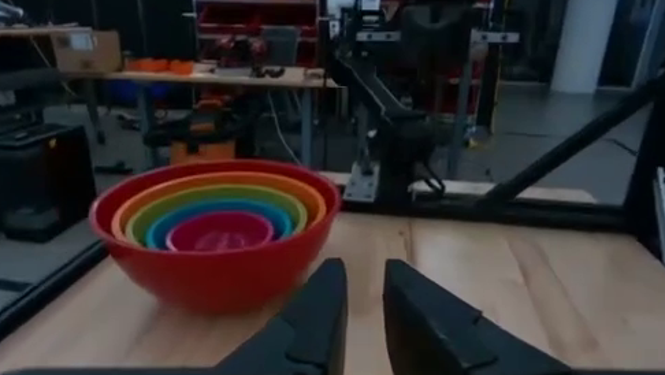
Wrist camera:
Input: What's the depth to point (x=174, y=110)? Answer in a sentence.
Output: That's 379cm.
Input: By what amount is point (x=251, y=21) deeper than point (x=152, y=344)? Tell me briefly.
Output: Roughly 324cm.
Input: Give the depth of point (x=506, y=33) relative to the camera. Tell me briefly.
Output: Looks like 46cm.
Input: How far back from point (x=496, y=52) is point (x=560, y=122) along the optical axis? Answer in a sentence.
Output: I'd say 381cm.
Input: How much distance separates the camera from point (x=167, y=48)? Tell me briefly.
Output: Maybe 428cm.
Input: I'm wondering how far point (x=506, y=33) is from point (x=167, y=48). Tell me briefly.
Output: Estimated: 437cm.
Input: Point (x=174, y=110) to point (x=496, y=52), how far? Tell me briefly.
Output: approx 366cm
